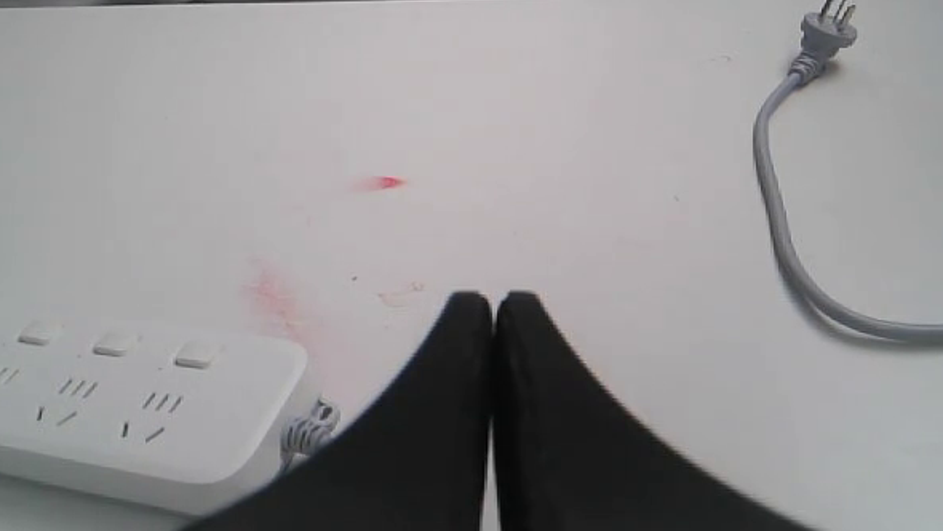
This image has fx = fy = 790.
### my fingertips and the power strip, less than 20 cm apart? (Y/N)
N

